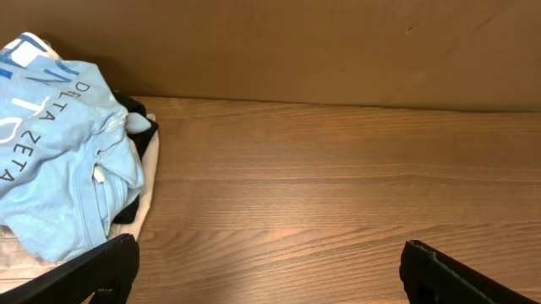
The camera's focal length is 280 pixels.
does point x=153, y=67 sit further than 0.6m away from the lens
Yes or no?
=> No.
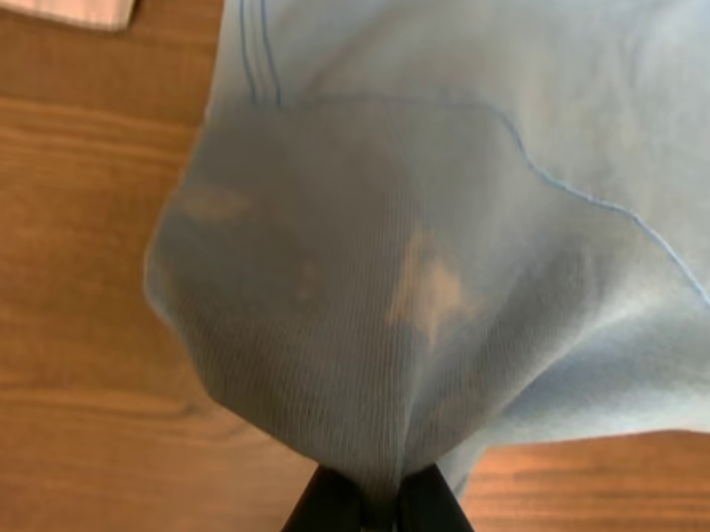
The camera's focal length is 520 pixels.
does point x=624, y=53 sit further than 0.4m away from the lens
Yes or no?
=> No.
